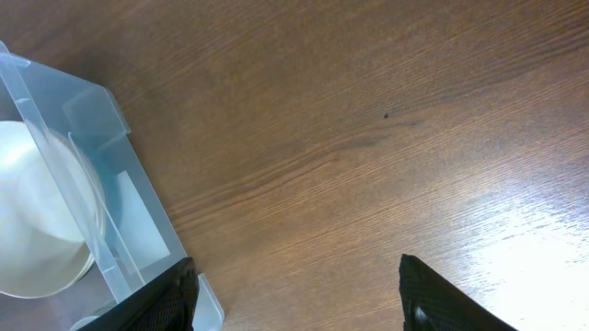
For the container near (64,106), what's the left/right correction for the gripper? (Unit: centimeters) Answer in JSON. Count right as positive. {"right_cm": -23.1}
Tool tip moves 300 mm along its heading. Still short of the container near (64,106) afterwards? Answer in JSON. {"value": false}
